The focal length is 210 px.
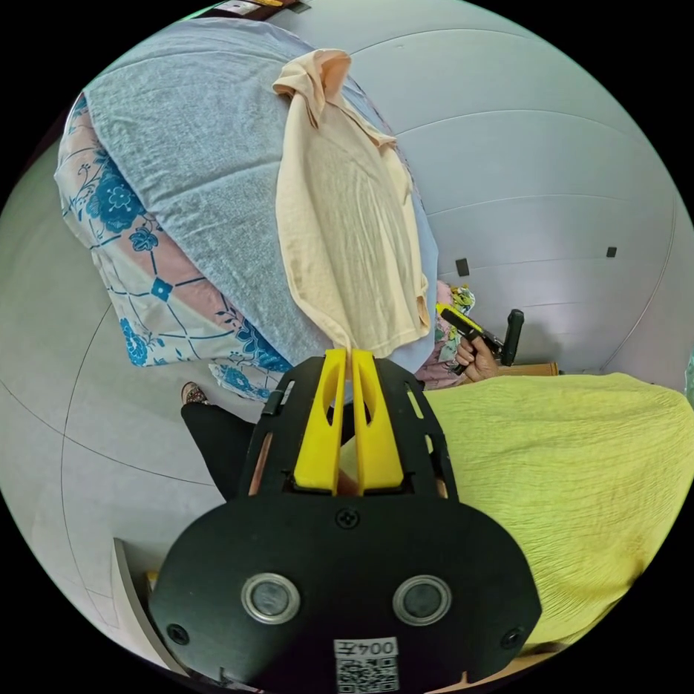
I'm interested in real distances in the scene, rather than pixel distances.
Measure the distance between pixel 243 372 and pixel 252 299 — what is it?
0.25m

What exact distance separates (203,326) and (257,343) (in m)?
0.07

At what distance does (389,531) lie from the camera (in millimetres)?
41

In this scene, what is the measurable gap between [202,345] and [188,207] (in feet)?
0.53

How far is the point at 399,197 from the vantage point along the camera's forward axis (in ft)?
2.63

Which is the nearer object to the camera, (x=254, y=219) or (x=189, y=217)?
(x=189, y=217)

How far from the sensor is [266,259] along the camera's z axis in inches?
9.91

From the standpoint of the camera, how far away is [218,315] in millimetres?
207

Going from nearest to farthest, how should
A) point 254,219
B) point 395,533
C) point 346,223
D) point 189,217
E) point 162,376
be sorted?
point 395,533, point 189,217, point 254,219, point 346,223, point 162,376

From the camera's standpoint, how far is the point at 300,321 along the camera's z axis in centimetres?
29.3

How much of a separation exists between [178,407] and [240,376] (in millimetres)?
1171

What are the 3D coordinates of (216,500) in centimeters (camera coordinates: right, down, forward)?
(-102.3, 118.4, 116.6)

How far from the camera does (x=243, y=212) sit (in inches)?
8.67

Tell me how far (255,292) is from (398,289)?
43.8 cm

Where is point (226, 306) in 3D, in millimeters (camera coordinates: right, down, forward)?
(-138, -47, 215)

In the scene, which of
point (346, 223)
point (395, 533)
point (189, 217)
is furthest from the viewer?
point (346, 223)

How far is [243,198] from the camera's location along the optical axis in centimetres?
22.0

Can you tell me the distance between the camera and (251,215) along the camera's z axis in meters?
0.23

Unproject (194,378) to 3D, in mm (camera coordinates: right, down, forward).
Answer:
(-1065, 208, 1227)

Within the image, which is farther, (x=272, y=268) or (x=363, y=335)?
(x=363, y=335)

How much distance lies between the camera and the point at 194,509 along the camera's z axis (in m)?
1.00

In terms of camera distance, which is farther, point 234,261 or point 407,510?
point 234,261

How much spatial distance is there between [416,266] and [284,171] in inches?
25.40
